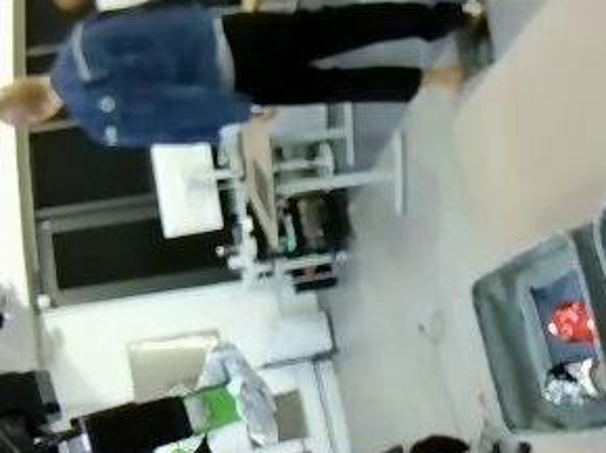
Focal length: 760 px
pixel (287, 316) or pixel (402, 332) nearer camera = Pixel (402, 332)
sensor-to-pixel (479, 266) distance = 3.37 m
depth of pixel (42, 330) = 6.17 m
Euclidean pixel (42, 330)–pixel (391, 165) = 3.46 m
distance camera to pixel (391, 165) = 4.35 m
pixel (287, 316) distance from pixel (421, 28) = 4.06 m
distance from camera to pixel (421, 28) = 2.83 m
